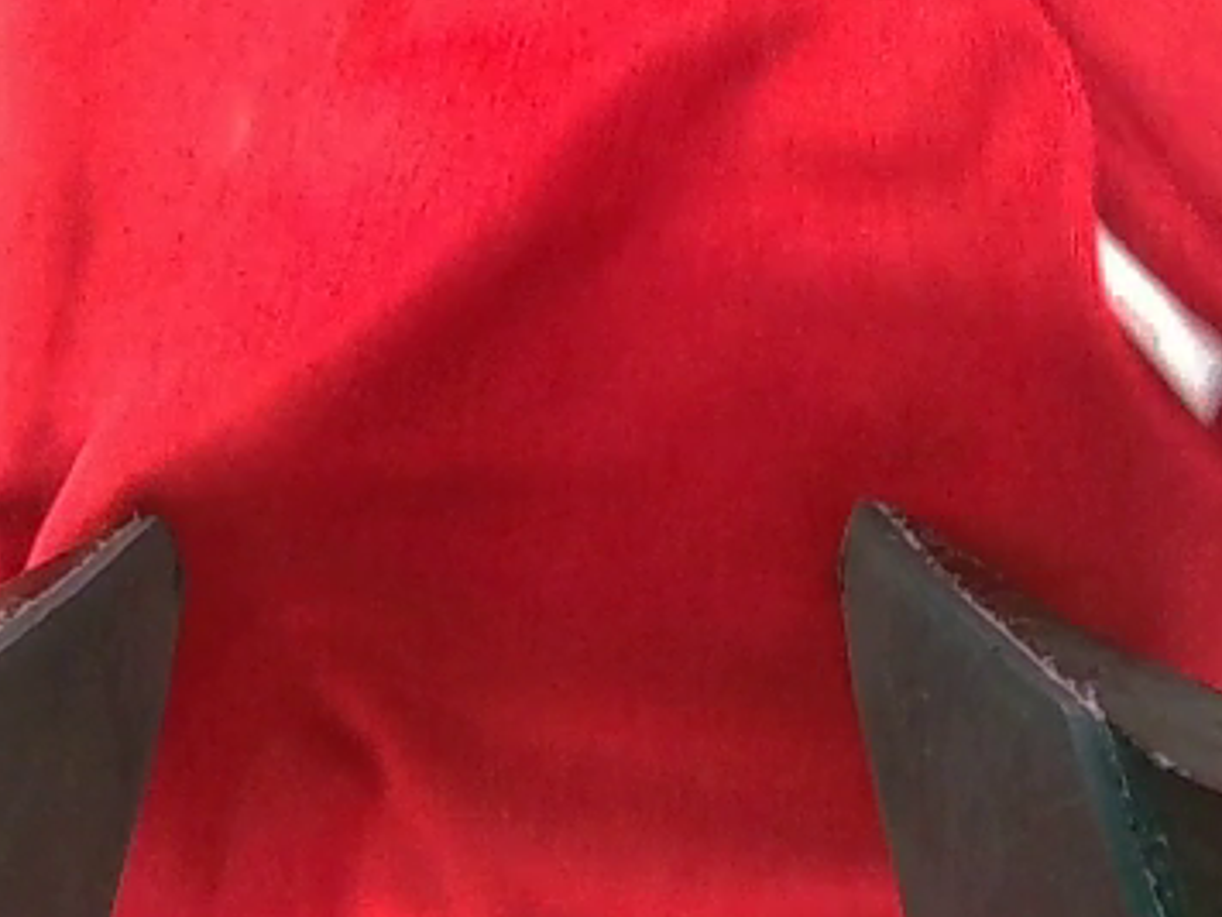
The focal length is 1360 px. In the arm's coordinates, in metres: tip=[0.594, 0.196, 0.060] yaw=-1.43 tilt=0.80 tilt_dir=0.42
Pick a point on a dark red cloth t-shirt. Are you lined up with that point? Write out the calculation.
Dark red cloth t-shirt: pixel (550, 386)
Where the gripper would land if it went straight down: (508, 535)
Error right in the image ≈ 0.005 m
Error up in the image ≈ 0.016 m
Image right, in the arm's axes = (cos(yaw), sin(yaw)) = (cos(-1.43), sin(-1.43)) = (0.140, -0.990)
Image up, in the arm's axes = (-sin(yaw), cos(yaw)) = (0.990, 0.140)
Move = error right * image right + error up * image up = 0.005 * (0.140, -0.990) + 0.016 * (0.990, 0.140) = (0.017, -0.003) m
Goal = tip + move = (0.594, 0.196) + (0.017, -0.003) = (0.611, 0.193) m
Length of the move = sqrt(0.017^2 + (-0.003)^2) = 0.017 m
Lined up (within 0.02 m)? 0.017 < 0.02, so yes
